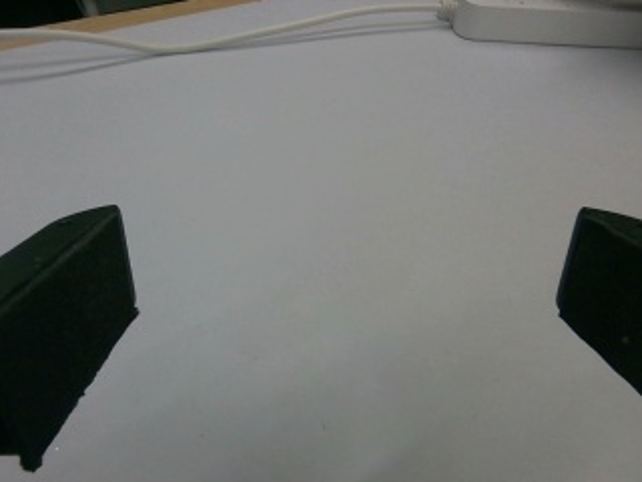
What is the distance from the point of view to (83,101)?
0.310 metres

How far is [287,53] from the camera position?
37.8 cm

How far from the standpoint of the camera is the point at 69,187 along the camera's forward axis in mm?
245

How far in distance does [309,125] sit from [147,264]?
5.85 inches

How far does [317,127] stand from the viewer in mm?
299

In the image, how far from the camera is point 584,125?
1.038ft

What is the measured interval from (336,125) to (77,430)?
0.230 meters

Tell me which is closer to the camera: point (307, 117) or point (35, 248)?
point (35, 248)

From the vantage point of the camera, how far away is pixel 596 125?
31.7cm

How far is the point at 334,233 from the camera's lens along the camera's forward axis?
229 mm

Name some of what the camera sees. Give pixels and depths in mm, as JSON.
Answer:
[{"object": "strip", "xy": [570, 23], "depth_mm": 399}]

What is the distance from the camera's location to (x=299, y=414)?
163 millimetres

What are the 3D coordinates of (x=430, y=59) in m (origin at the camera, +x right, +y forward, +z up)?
(0.096, 0.382, 0.159)

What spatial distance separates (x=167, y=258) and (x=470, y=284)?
14.8 centimetres

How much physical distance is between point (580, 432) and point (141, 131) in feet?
0.945

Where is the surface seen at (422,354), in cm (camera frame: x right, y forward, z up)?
(4.2, 18.2, -4.7)

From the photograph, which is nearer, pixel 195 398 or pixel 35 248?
pixel 35 248

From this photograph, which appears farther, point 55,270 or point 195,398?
point 195,398
